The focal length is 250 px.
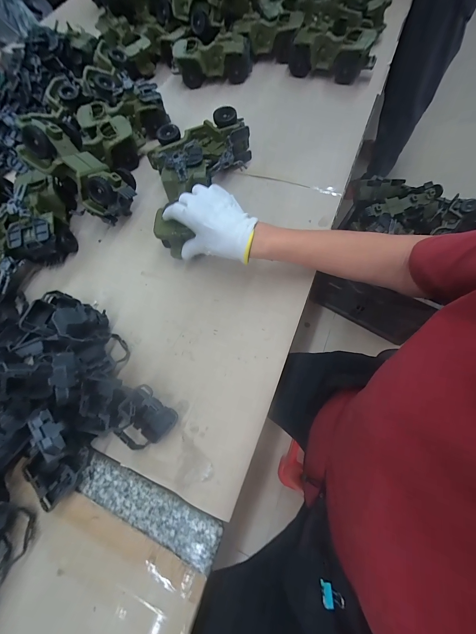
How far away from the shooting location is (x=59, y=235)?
456mm

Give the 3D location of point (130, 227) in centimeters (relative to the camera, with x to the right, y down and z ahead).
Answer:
(-21.6, -17.9, 51.0)

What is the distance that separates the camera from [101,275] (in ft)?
1.578

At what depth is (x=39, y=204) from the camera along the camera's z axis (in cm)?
47.4

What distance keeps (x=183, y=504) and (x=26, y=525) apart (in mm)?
196

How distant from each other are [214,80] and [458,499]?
873 millimetres

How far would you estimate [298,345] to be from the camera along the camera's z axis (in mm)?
1116

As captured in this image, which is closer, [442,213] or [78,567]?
[78,567]

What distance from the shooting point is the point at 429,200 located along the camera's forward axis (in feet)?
2.700

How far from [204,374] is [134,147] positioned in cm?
49.7

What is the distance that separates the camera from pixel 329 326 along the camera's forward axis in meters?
1.108

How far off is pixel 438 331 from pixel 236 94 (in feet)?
2.500

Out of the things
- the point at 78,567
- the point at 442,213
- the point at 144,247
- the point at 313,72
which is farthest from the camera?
the point at 442,213

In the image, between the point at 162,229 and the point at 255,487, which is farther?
the point at 255,487

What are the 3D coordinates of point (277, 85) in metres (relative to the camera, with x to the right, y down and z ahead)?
(0.101, -0.592, 0.655)

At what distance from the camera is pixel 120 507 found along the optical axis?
32.0cm

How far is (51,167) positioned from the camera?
418mm

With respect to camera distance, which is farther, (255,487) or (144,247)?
(255,487)

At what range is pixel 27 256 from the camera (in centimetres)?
45.6

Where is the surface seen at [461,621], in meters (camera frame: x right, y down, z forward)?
(0.120, 0.164, 0.136)

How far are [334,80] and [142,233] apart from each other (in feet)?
1.871

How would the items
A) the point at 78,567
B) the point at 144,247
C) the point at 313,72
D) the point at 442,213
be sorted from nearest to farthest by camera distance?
the point at 78,567
the point at 144,247
the point at 313,72
the point at 442,213

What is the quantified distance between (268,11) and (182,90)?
271 mm
